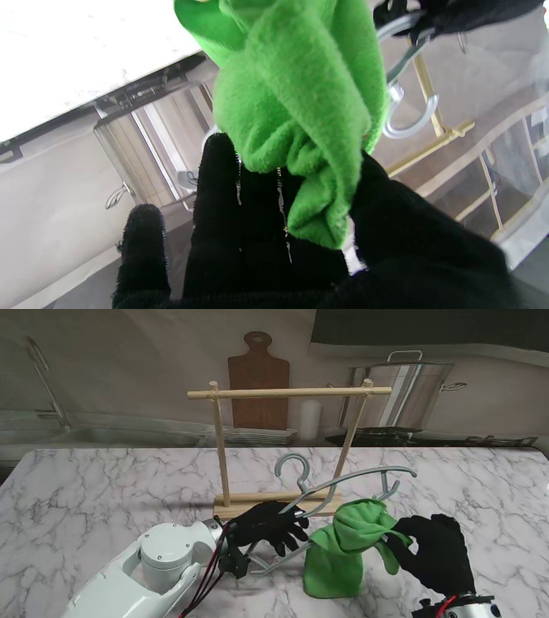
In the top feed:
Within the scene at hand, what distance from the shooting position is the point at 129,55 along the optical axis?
1.291ft

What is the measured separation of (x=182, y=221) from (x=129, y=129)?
249 mm

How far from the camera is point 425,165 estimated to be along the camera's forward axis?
2.287ft

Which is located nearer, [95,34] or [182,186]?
[95,34]

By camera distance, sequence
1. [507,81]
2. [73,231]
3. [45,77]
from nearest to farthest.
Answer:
[45,77], [73,231], [507,81]

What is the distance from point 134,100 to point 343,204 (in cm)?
59.1

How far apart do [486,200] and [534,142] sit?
15.37 inches

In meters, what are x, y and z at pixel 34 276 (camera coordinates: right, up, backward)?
(-0.463, -0.235, -0.454)

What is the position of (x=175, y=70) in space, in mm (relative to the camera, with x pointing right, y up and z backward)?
(-217, 206, -550)

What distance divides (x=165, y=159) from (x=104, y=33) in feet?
0.991

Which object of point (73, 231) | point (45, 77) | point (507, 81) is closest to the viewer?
point (45, 77)

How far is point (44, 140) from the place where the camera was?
1.584 ft

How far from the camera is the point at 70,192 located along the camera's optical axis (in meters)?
0.493

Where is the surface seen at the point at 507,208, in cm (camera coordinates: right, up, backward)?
(85.6, -18.0, -82.2)

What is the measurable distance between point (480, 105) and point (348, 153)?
1032 mm

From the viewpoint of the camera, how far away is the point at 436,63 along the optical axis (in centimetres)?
72.6

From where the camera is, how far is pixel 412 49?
0.690 ft

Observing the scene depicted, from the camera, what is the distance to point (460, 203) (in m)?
0.743

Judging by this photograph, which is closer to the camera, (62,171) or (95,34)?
(95,34)

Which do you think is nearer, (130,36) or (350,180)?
(350,180)

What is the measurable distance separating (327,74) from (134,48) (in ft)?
1.386

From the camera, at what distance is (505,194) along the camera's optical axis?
0.823 meters

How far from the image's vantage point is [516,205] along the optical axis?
84.2 centimetres
